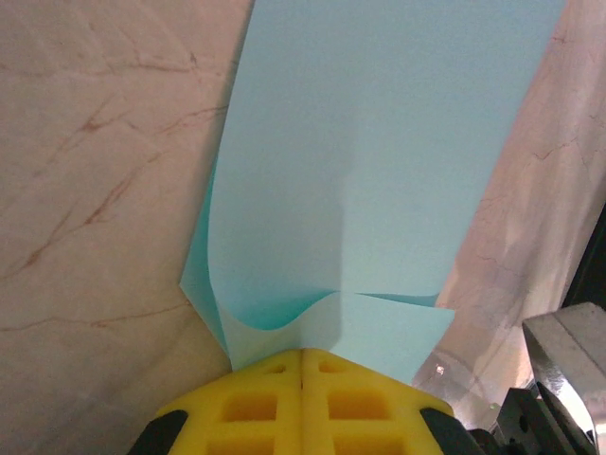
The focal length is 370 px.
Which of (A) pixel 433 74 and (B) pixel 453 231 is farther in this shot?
(B) pixel 453 231

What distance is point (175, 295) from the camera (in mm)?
64

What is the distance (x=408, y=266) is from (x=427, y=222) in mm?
15

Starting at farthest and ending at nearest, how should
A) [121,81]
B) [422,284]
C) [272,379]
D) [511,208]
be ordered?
[511,208] > [422,284] > [272,379] > [121,81]

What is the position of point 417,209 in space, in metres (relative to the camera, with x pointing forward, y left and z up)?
(0.110, -0.035, 0.006)

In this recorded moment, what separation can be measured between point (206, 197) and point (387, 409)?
48mm

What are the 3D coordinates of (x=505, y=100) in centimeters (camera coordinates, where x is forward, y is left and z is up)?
(12.6, -7.1, 4.4)

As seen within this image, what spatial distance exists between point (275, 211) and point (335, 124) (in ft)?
0.07

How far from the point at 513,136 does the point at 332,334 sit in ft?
0.35

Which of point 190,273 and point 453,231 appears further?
point 453,231

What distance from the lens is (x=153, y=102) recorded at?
51mm

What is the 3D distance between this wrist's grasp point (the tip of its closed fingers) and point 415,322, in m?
0.06

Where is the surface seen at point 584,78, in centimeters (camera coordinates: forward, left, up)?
(17.8, -13.9, 7.3)

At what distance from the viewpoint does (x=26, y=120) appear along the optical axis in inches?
1.67

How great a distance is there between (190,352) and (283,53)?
2.22 inches

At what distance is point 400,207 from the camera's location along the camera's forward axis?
103 millimetres

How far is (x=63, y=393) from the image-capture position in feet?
0.18

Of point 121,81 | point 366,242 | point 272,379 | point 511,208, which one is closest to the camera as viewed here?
point 121,81

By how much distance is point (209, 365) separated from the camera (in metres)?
0.07

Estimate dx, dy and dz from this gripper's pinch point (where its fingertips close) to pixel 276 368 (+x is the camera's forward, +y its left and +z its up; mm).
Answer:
(-13, 5, 5)

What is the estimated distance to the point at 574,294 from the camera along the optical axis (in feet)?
1.22

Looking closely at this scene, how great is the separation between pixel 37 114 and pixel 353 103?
5.6 centimetres

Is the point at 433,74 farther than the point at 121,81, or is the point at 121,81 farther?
the point at 433,74

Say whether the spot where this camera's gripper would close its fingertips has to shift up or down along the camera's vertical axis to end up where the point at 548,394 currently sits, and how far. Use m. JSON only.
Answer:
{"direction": "down", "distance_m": 0.027}

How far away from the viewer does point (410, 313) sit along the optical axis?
0.13 meters

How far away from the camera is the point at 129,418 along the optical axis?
0.07 metres

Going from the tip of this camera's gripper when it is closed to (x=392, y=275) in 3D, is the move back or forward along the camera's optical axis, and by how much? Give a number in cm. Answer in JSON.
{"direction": "forward", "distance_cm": 2.0}
